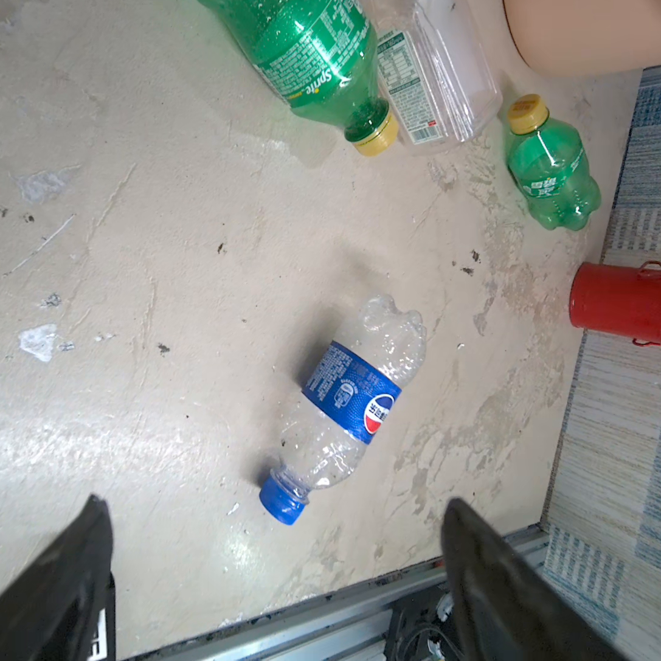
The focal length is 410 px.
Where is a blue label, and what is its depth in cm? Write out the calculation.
Position in the image: (349, 388)
Edge pixels: (316, 367), (385, 417)
Size in the image = sqrt((385 - 316)^2 + (417 - 367)^2) = 85 px
True size: about 5.3 cm
Depth = focal length * true size / size in the image = 410 * 5.3 / 85 = 25.6 cm
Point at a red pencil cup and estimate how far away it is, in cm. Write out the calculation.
Position in the image: (625, 302)
Edge pixels: (621, 335), (634, 268)
Size in the image = sqrt((634 - 621)^2 + (335 - 268)^2) = 68 px
True size: about 8.5 cm
Depth = focal length * true size / size in the image = 410 * 8.5 / 68 = 51.2 cm
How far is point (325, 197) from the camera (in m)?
0.292
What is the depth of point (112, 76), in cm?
20.3
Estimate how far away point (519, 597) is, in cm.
6.9
